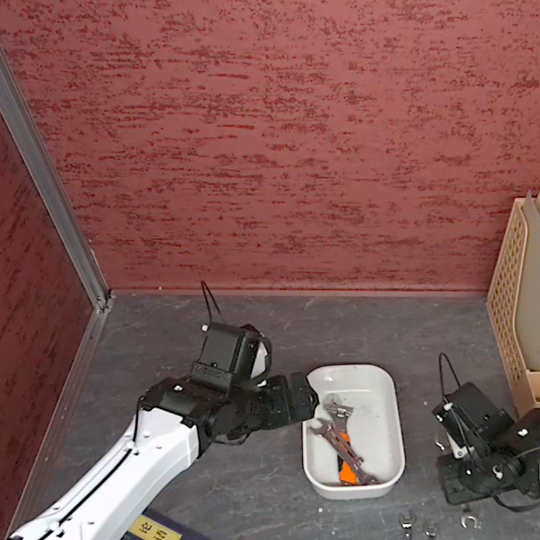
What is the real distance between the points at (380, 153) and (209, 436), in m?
0.63
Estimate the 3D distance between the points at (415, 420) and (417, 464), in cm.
9.1
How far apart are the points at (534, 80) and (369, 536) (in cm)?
77.8
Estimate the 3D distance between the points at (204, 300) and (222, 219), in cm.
18.9
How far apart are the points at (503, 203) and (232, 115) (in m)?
0.52
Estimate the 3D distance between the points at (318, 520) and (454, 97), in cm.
72.6
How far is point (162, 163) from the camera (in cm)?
102.2
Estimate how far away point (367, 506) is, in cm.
92.6
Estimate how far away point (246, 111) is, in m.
0.94
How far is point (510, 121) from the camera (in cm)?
95.3
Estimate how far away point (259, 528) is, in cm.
90.1
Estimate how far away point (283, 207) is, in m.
1.09
